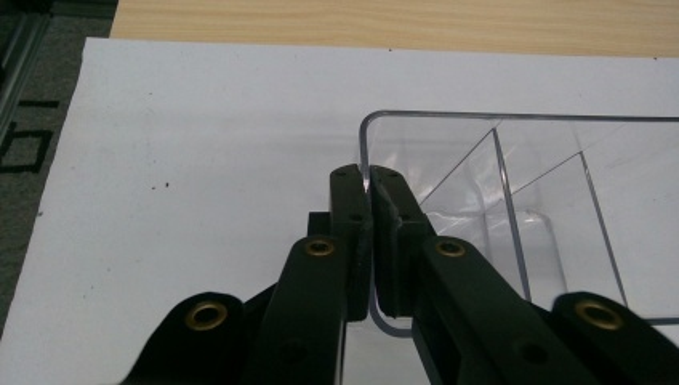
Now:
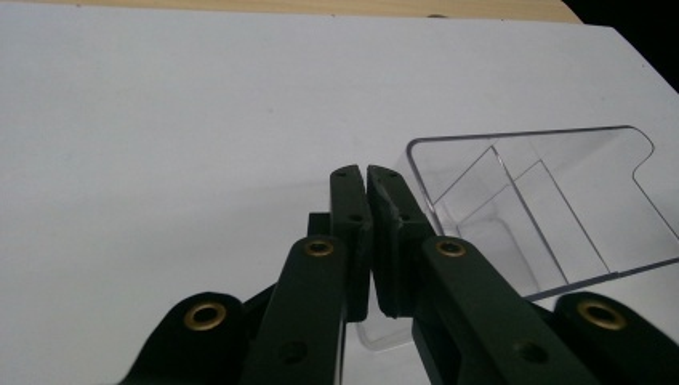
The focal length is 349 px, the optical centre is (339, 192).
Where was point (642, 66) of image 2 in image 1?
out of view
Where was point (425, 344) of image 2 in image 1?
on the gripper
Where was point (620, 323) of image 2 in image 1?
on the gripper
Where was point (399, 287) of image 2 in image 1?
on the gripper
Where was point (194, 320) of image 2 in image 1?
on the gripper
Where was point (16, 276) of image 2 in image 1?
[391, 369]
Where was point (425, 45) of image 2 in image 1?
out of view
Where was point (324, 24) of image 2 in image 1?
[644, 71]
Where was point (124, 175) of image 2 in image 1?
hidden
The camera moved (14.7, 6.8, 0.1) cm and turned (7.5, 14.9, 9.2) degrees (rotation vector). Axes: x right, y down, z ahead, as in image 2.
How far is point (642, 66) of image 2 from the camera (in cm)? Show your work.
In image 1: out of view, so can't triangulate
Depth by eye ≈ 42.2 cm
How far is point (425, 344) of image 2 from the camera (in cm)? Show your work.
In image 1: it moves with the camera, so can't triangulate
Depth by eye ≈ 7.5 cm
